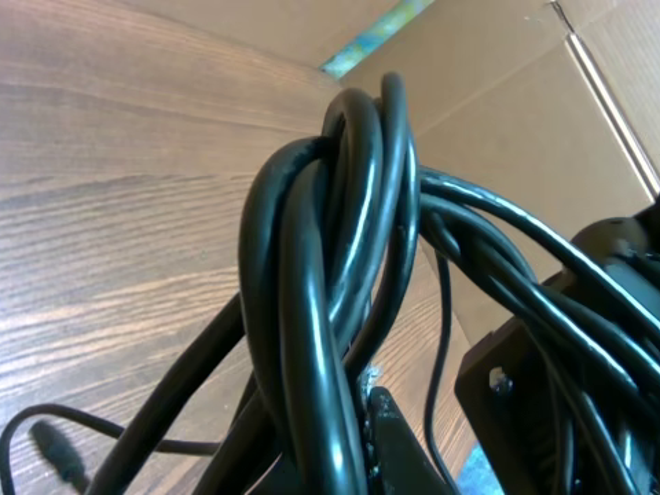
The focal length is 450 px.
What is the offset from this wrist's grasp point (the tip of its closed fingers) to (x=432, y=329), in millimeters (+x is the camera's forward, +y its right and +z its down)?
(742, 189, 121)

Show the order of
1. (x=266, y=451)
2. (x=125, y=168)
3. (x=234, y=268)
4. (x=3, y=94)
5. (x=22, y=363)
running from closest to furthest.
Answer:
1. (x=266, y=451)
2. (x=22, y=363)
3. (x=3, y=94)
4. (x=125, y=168)
5. (x=234, y=268)

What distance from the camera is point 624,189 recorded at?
73.6 cm

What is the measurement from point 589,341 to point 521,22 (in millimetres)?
860

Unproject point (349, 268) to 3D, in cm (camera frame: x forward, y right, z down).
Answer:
(7.5, 0.3, 0.4)

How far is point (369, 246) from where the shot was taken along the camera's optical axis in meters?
0.077

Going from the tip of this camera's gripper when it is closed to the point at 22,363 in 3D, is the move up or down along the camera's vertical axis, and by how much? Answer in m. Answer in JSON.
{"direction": "down", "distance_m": 0.052}

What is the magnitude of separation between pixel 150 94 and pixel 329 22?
41.8 centimetres

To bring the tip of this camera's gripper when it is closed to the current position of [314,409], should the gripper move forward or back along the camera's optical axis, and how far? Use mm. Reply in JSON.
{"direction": "back", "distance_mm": 33}

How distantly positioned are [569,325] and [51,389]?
0.373 meters

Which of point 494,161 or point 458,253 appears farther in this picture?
point 494,161

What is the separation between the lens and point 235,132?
2.143 feet

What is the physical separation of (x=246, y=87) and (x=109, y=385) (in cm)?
50.6

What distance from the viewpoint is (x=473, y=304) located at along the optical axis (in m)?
0.914

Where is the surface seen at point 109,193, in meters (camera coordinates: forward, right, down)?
(0.458, -0.218, -0.054)

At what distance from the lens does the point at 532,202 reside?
2.701 feet

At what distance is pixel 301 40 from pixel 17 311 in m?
0.683

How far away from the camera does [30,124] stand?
0.430 meters

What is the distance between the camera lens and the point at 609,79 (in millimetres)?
725

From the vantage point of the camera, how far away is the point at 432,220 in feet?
0.329

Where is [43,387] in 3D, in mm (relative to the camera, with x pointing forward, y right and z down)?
(347, -213, 104)

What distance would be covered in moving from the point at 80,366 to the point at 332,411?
1.232 ft

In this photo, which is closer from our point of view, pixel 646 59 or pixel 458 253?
pixel 458 253

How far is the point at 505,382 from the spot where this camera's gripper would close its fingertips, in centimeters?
6.3

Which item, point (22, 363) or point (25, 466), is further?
point (22, 363)

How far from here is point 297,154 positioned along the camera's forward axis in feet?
0.290

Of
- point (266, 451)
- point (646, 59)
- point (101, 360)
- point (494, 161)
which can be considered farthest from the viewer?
point (494, 161)
